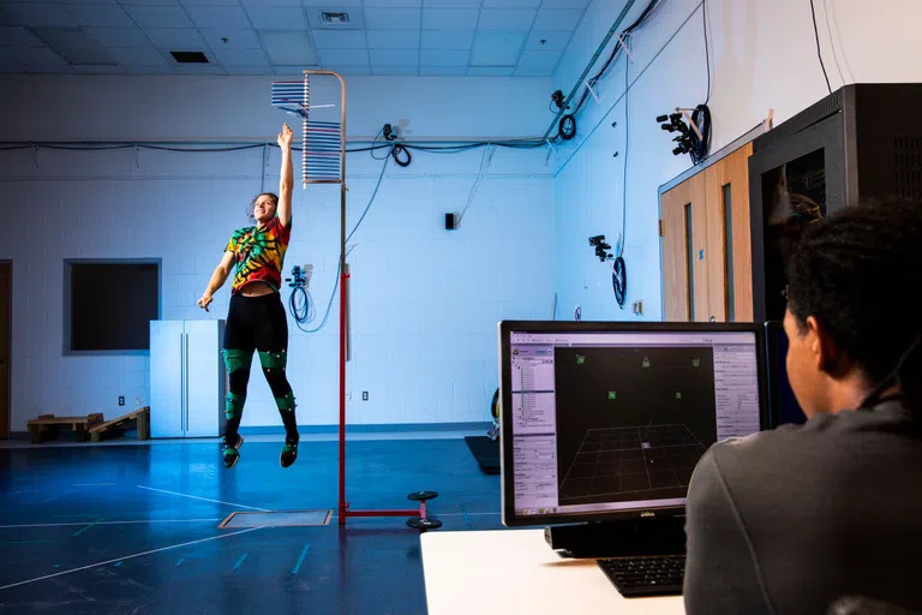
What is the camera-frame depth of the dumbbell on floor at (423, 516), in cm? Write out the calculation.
Edge pixels: (424, 490), (424, 531)
Actual size across the view ≈ 23.9 cm
Size in the image = 531 - 490 = 41 px
Focal length ≈ 650 px
Depth = focal length * actual size / size in the image = 650 * 23.9 / 41 = 378.9 cm
